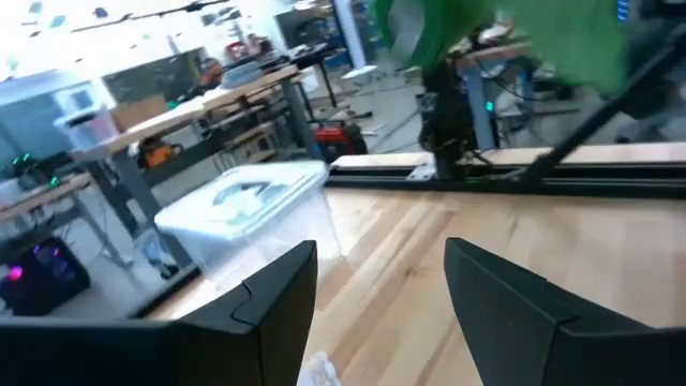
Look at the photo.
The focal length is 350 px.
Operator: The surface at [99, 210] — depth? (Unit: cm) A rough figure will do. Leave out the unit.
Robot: 311
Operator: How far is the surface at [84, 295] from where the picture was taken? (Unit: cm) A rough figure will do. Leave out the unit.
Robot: 299
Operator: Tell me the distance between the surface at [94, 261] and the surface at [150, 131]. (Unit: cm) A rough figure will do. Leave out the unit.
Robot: 260
